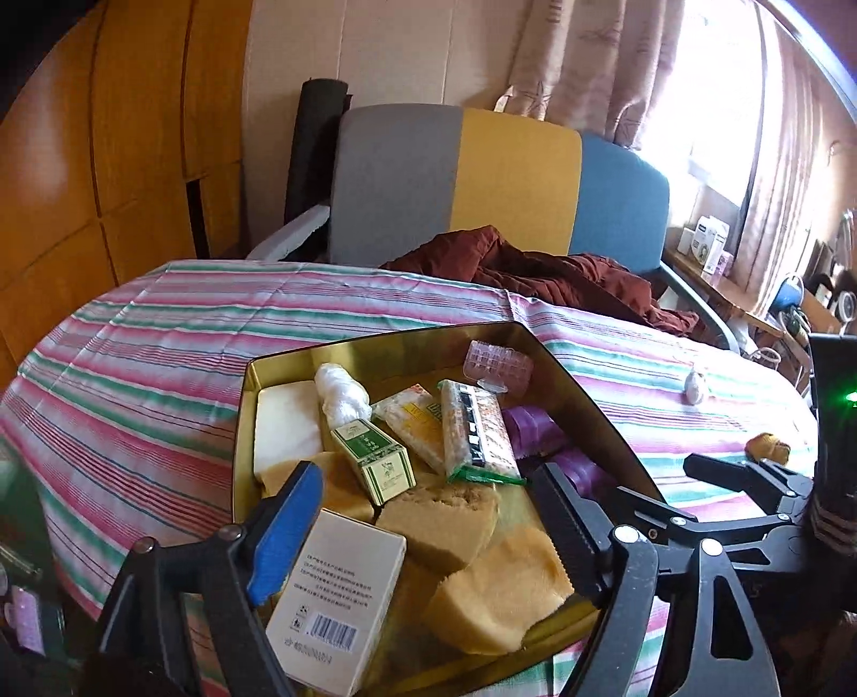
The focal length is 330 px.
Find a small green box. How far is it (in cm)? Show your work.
Pixel: (379, 460)
Edges: (355, 469), (397, 442)
Apparent size = sqrt((397 - 355)**2 + (469 - 442)**2) = 50 px
True size ~ 3.2 cm
Distance from the camera = focal length * true size / apparent size = 330 * 3.2 / 50 = 21.1 cm
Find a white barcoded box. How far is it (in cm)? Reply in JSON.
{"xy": [325, 623], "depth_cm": 12.0}
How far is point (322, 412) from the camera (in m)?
0.269
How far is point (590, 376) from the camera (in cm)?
36.9
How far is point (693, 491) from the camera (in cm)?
24.8
